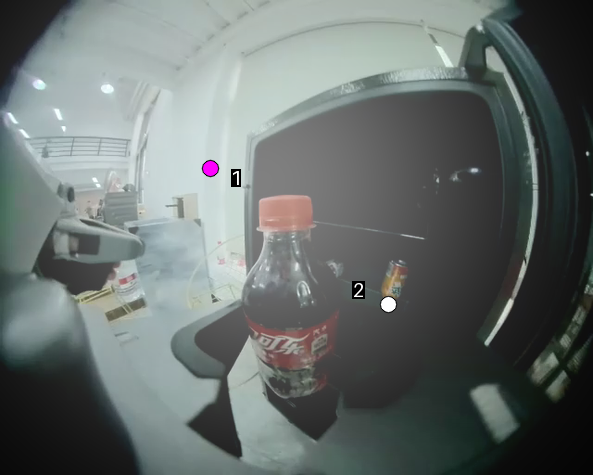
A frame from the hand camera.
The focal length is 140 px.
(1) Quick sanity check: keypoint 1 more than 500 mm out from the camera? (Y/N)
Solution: Y
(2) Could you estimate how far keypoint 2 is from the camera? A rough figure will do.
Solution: About 329 mm
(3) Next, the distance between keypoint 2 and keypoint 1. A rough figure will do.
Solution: About 1351 mm
